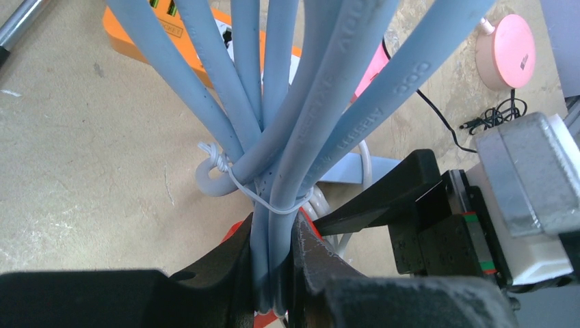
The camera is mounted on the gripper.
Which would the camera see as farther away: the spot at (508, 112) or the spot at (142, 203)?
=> spot at (508, 112)
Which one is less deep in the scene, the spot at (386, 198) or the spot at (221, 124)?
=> spot at (221, 124)
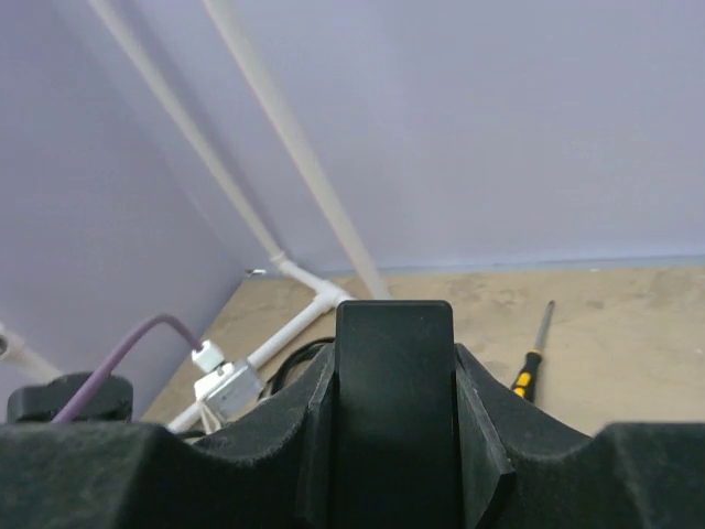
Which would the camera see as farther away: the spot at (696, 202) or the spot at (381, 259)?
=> spot at (381, 259)
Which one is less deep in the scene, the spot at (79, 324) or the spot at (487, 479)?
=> spot at (487, 479)
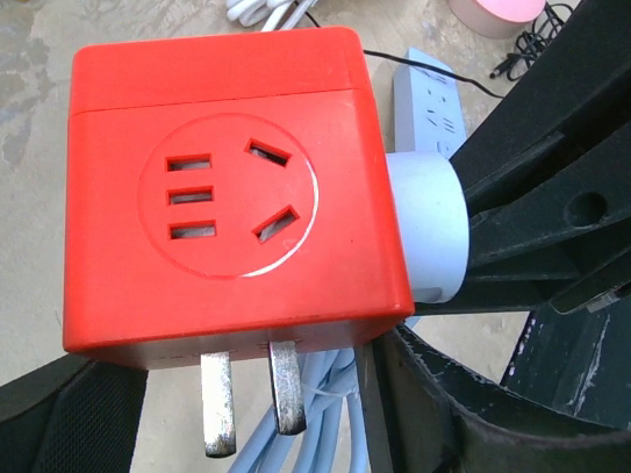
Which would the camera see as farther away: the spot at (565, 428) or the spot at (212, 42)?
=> spot at (212, 42)
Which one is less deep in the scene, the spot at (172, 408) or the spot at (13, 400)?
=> spot at (13, 400)
